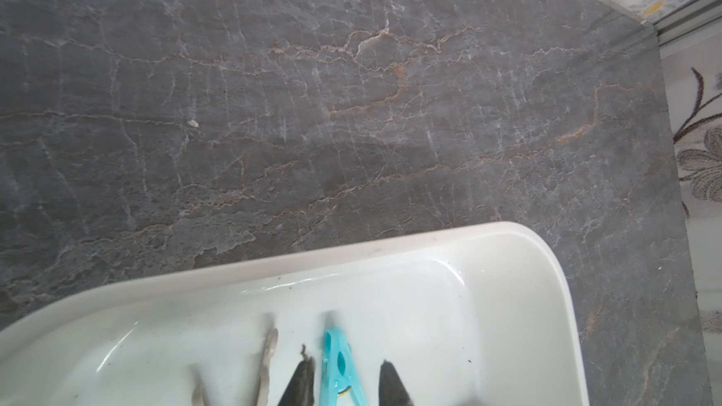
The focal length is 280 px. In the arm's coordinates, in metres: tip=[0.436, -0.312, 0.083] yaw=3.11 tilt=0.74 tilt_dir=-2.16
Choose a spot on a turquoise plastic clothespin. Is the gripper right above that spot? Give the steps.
Turquoise plastic clothespin: pixel (328, 392)
Where the gripper would land: (295, 331)
Offset right in the image ≈ 0.015 m
Offset up in the image ≈ -0.028 m
Image right, in the arm's axes = (cos(yaw), sin(yaw)) = (cos(3.11), sin(3.11)) = (-1.000, 0.032)
Image up, in the arm's axes = (-sin(yaw), cos(yaw)) = (-0.032, -1.000)
Move = offset right × image right + offset up × image up = 0.015 × (-1.000, 0.032) + (-0.028) × (-0.032, -1.000) = (-0.014, 0.028) m
New position = tip + move = (0.436, -0.312) + (-0.014, 0.028) = (0.422, -0.284) m
Distance to move = √((-0.014)² + 0.028²) = 0.031 m
Lined up (within 0.02 m)? 0.031 ≥ 0.02, so no
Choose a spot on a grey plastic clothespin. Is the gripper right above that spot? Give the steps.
Grey plastic clothespin: pixel (262, 374)
Where the gripper would land: (295, 331)
Offset right in the image ≈ -0.017 m
Offset up in the image ≈ -0.017 m
Image right, in the arm's axes = (cos(yaw), sin(yaw)) = (cos(3.11), sin(3.11)) = (-1.000, 0.032)
Image up, in the arm's axes = (-sin(yaw), cos(yaw)) = (-0.032, -1.000)
Move = offset right × image right + offset up × image up = -0.017 × (-1.000, 0.032) + (-0.017) × (-0.032, -1.000) = (0.018, 0.016) m
New position = tip + move = (0.436, -0.312) + (0.018, 0.016) = (0.454, -0.296) m
Distance to move = √(0.018² + 0.016²) = 0.024 m
Lined up (within 0.02 m)? 0.024 ≥ 0.02, so no
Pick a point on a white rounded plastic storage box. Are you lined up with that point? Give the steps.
White rounded plastic storage box: pixel (558, 280)
Where the gripper would land: (295, 331)
Offset right in the image ≈ 0.122 m
Offset up in the image ≈ 0.026 m
Image right, in the arm's axes = (cos(yaw), sin(yaw)) = (cos(3.11), sin(3.11)) = (-1.000, 0.032)
Image up, in the arm's axes = (-sin(yaw), cos(yaw)) = (-0.032, -1.000)
Move = offset right × image right + offset up × image up = 0.122 × (-1.000, 0.032) + 0.026 × (-0.032, -1.000) = (-0.123, -0.022) m
New position = tip + move = (0.436, -0.312) + (-0.123, -0.022) = (0.313, -0.334) m
Distance to move = √((-0.123)² + (-0.022)²) = 0.125 m
Lined up (within 0.02 m)? 0.125 ≥ 0.02, so no
